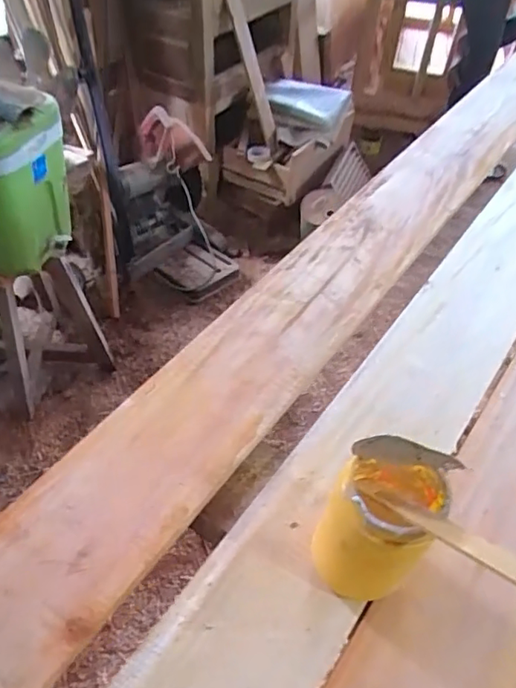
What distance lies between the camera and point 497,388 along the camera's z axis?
2.387ft

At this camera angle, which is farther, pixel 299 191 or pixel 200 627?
pixel 299 191

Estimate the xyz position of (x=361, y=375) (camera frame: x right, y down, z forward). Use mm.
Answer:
(132, 44, 725)

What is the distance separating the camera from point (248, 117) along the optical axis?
7.796ft

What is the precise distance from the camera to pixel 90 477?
0.582 metres

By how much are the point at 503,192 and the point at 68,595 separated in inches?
38.88

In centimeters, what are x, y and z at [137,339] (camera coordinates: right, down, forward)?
(-39.4, -0.5, 184.3)

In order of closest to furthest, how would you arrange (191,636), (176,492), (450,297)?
(191,636), (176,492), (450,297)

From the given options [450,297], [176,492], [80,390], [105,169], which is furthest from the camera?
[105,169]

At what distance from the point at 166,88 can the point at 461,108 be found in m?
1.067

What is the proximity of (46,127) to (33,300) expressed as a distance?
0.841 m

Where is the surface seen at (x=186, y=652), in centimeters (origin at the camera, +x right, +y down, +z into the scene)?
(-6.4, 28.0, 46.9)

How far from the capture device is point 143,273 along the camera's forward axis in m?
2.009

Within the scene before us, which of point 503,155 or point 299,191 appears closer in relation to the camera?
point 503,155

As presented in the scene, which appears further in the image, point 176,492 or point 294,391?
point 294,391

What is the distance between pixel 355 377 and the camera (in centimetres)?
72.2

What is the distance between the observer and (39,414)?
1539 mm

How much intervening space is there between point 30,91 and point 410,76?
179.0 cm

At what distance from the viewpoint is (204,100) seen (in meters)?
1.993

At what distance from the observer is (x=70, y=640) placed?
0.465m

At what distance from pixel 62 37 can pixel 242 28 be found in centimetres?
71.4

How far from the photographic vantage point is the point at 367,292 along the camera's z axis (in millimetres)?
842

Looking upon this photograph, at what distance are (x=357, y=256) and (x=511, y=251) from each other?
0.271 metres
